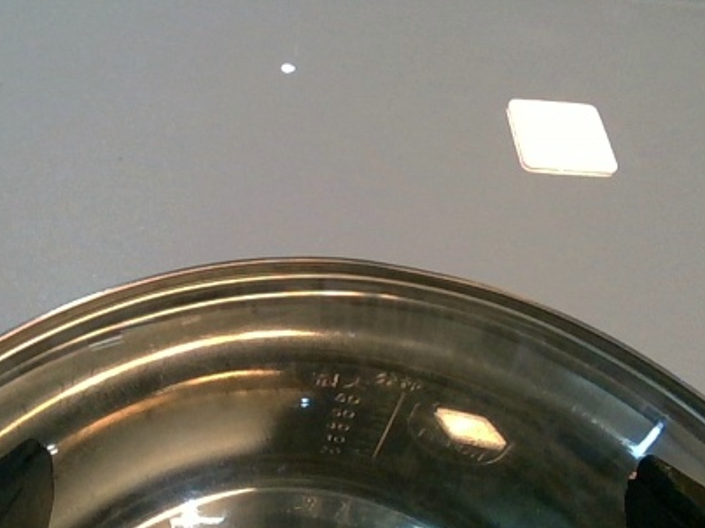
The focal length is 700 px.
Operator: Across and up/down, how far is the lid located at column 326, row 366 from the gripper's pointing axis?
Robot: Right 0.2 in; down 1.2 in.
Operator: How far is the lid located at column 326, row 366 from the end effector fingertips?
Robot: Approximately 3.1 in.
